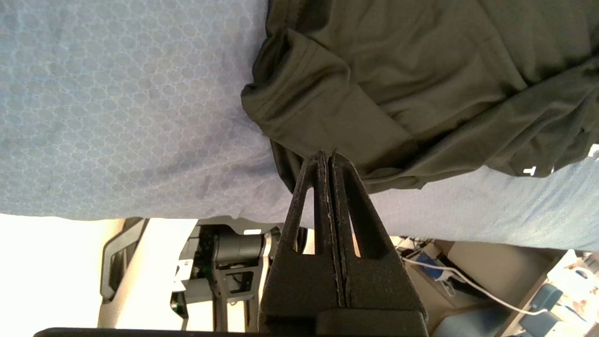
Prompt: Depth reading at the shirt at pixel (398, 84)?
Response: The depth is 0.239 m.

Prompt: quick check: point (411, 129) or point (200, 285) closer to cam?
Response: That's point (411, 129).

Prompt: Which is closer to the camera if you compare point (397, 123) and point (249, 110)?
Response: Point (249, 110).

Prompt: Estimate how far from the lens point (526, 37) is.
Response: Somewhere near 0.268 m.

Prompt: What's the depth of point (377, 187) in this frame?
Response: 0.266 m.

Prompt: Need depth of point (501, 145) from the camera.
Response: Point (501, 145) sits about 0.296 m away.

